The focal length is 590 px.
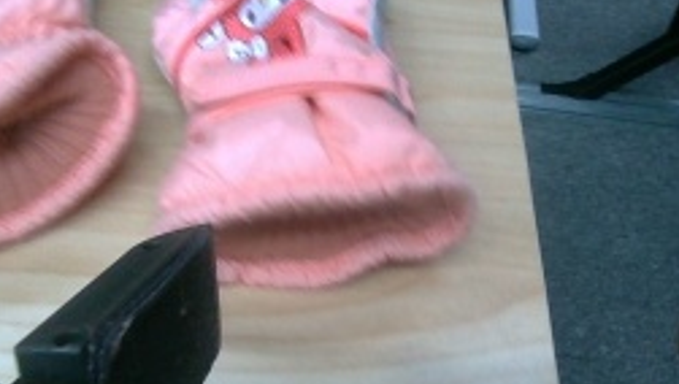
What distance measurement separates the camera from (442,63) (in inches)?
11.53

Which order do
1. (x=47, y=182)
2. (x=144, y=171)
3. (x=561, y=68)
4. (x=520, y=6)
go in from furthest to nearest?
(x=520, y=6), (x=561, y=68), (x=144, y=171), (x=47, y=182)

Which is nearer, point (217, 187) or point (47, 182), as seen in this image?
point (217, 187)

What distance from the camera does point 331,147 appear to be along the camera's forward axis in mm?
174

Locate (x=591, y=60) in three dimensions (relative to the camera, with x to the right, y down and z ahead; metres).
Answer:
(0.590, -0.307, 1.351)

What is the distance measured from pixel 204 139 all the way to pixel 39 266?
75 millimetres

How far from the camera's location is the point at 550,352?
182mm

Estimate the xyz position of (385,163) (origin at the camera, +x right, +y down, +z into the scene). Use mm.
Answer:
(13, -8, 167)

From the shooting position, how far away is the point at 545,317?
0.629 feet

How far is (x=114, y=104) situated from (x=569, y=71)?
1281 mm

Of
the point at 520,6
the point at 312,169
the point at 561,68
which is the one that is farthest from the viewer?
the point at 520,6

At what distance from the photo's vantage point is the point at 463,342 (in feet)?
0.610

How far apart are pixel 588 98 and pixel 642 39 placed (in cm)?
32.8

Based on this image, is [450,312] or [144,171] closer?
[450,312]

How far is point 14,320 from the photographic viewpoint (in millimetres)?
190

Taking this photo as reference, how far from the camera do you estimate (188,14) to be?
0.828ft

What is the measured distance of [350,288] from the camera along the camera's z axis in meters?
0.200

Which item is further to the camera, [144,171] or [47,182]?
[144,171]

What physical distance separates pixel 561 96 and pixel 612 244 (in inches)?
16.04

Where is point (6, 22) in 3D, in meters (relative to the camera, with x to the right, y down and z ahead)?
(-0.120, -0.061, 0.227)

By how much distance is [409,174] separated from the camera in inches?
6.53

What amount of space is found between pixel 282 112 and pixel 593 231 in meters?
0.952

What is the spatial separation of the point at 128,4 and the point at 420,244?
8.62 inches
